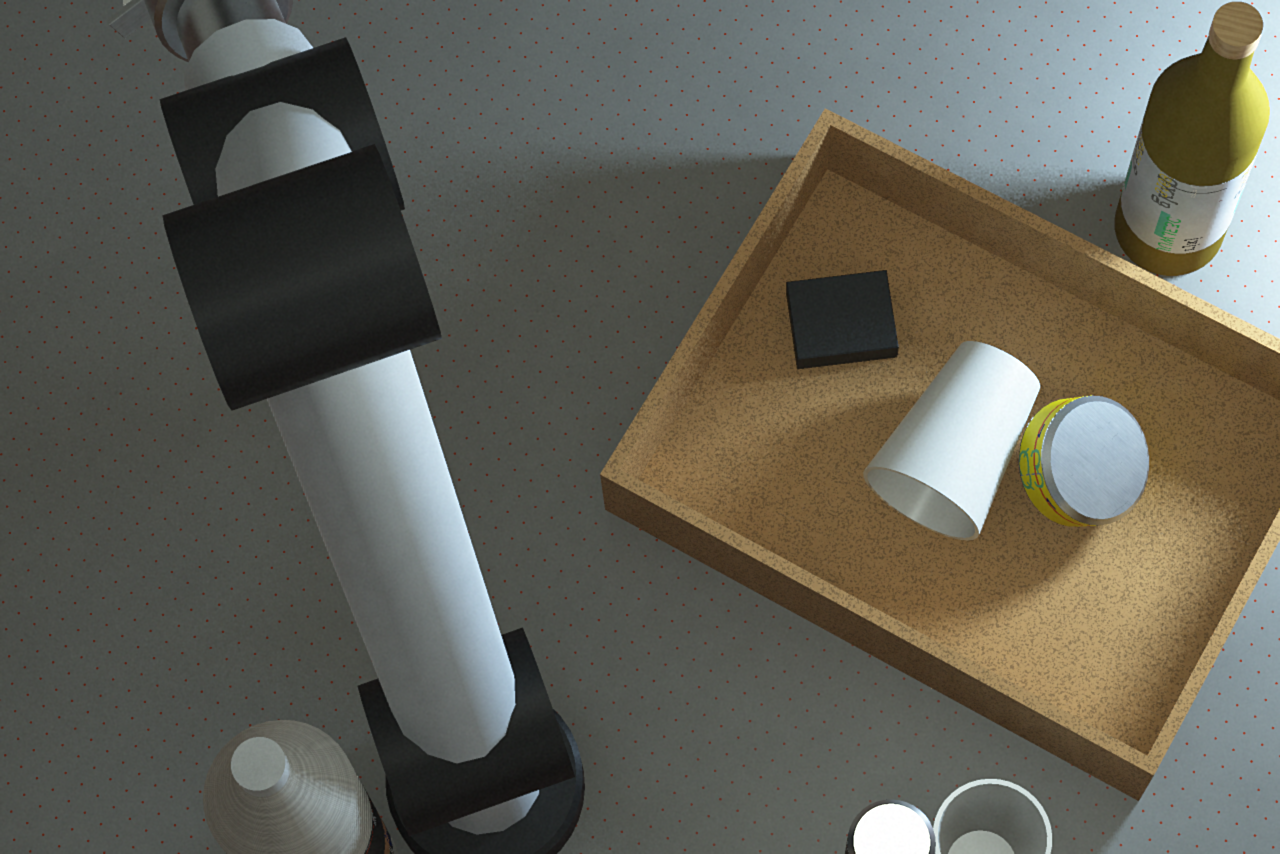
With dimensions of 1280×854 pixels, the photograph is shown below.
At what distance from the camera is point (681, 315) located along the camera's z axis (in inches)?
80.04

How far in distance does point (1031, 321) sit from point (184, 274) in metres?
0.825

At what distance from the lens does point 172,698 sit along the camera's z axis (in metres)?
1.954

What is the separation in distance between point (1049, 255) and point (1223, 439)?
0.170 metres

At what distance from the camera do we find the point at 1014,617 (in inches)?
76.79

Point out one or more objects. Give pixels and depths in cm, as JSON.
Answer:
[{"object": "can", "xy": [1084, 461], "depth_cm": 192.7}, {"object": "bottle", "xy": [290, 795], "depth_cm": 164.2}]

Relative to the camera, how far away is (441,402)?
2.018 metres

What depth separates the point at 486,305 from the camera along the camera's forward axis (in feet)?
6.694

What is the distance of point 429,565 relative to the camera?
1559 mm

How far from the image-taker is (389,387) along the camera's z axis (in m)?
1.432

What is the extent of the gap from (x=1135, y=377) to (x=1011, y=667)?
22.2cm

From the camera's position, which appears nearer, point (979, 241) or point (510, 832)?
point (510, 832)

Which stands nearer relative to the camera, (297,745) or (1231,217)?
(297,745)

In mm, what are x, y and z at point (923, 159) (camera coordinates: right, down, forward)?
(190, -179, 1984)

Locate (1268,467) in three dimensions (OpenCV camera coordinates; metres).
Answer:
(0.420, 0.027, 1.979)

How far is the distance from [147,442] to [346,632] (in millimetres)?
195

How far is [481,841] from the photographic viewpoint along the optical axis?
1.880 m
